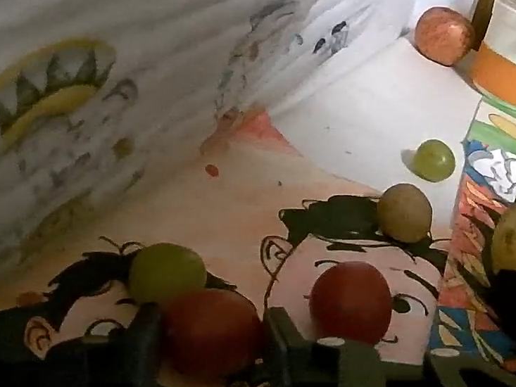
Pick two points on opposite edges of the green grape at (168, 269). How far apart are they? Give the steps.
True size ≈ 2.7 cm
Opposite edges: (128, 286), (199, 257)
Size in the image = √((199 − 128)² + (286 − 257)²) = 77 px
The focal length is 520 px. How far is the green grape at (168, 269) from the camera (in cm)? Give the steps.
Distance = focal length × true size / size in the image = 520 × 2.7 / 77 = 18.2 cm
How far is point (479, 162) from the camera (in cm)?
33.9
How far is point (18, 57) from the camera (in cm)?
10.0
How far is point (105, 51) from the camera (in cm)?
12.3
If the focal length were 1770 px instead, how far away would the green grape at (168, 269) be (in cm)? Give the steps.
Distance = focal length × true size / size in the image = 1770 × 2.7 / 77 = 62.1 cm
